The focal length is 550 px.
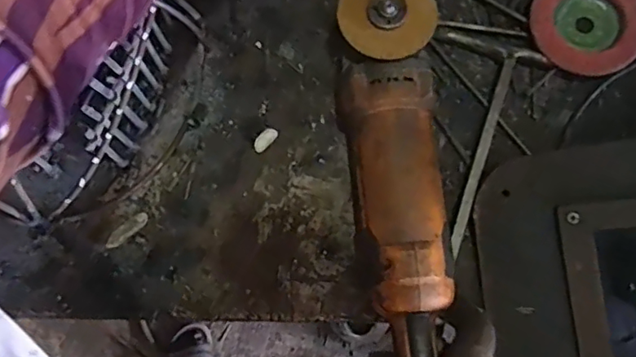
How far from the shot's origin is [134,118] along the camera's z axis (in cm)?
47.0

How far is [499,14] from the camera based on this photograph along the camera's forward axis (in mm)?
504

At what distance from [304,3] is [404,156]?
0.192 meters

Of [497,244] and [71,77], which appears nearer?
[71,77]

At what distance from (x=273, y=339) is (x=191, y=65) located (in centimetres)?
92.5

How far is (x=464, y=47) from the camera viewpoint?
49.0 centimetres

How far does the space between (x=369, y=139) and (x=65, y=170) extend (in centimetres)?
25.8

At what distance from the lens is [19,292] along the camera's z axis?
16.63 inches

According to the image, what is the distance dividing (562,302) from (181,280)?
29.1 centimetres

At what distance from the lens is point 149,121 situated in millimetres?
473

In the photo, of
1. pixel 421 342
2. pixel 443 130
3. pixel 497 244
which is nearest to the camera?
pixel 421 342

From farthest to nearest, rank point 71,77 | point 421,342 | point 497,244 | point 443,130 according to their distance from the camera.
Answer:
point 443,130 > point 497,244 > point 421,342 > point 71,77

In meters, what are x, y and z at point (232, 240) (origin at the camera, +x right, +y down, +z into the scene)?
(-0.070, 0.051, 0.450)

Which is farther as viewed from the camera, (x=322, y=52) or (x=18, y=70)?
(x=322, y=52)

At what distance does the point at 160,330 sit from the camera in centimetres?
125.9

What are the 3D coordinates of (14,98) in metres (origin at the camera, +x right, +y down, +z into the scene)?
(-0.115, -0.030, 0.207)

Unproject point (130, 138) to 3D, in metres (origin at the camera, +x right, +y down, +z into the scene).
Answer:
(-0.160, -0.034, 0.466)

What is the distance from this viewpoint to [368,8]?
1.322ft

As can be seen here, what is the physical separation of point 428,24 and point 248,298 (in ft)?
0.828

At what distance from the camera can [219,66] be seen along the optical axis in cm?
48.9

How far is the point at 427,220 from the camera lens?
398mm

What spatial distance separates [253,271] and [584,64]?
326 millimetres
